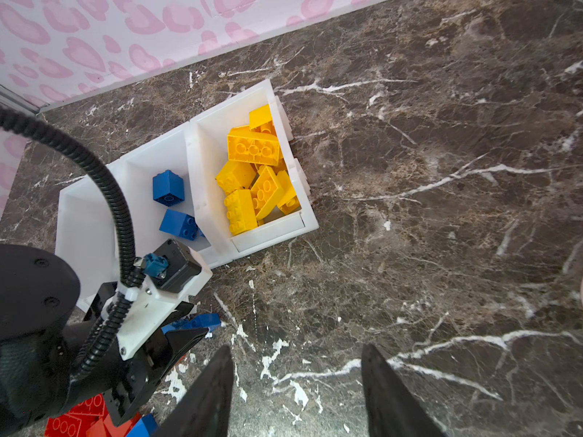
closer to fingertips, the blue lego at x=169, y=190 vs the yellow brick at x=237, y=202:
The yellow brick
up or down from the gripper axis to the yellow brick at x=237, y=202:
Down
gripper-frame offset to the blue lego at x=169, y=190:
Left by 18.9 cm, down by 4.1 cm, forward by 28.3 cm
